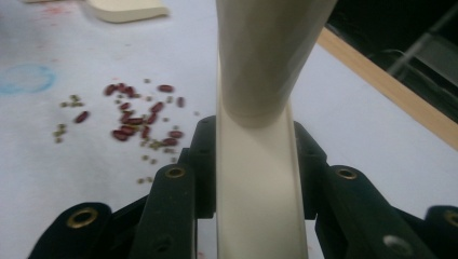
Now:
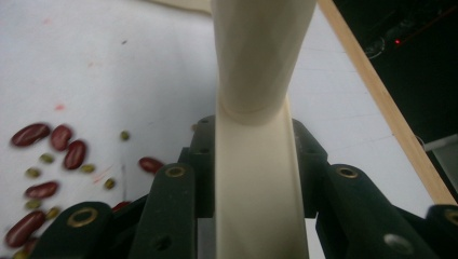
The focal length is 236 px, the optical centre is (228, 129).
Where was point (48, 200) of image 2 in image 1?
[128, 109]
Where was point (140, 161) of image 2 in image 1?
[158, 88]
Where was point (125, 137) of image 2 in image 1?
[148, 82]
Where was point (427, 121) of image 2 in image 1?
[399, 33]
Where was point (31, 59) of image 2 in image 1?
[94, 65]
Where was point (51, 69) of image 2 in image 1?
[103, 66]
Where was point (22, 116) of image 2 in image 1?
[102, 85]
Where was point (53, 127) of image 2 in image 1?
[116, 86]
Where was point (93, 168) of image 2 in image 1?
[140, 95]
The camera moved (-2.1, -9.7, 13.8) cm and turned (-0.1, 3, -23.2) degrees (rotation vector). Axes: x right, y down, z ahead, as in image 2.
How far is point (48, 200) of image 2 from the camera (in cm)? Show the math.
In image 1: (128, 109)
Lens distortion: small
Without the rotation = (128, 109) rotated by (0.1, -3, 23.2) degrees = (130, 67)
Shift in y = 67 - 200 = -133 px
Pixels from centre = 67 - 129 = -62 px
Depth = (focal length * move down - pixels from centre * move ahead) / shift = (236 * (-9.7) - (-62) * 13.8) / (-133) = (-2289.2 - (-855.6)) / (-133) = -1433.6 / (-133) = 10.8 cm
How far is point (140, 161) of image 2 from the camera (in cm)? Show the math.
In image 1: (158, 88)
Lens distortion: small
Without the rotation = (158, 88) rotated by (0.1, -3, 23.2) degrees = (167, 60)
Shift in y = 60 - 161 = -101 px
Pixels from centre = 60 - 129 = -69 px
Depth = (focal length * move down - pixels from centre * move ahead) / shift = (236 * (-9.7) - (-69) * 13.8) / (-101) = (-2289.2 - (-952.2)) / (-101) = -1337 / (-101) = 13.2 cm
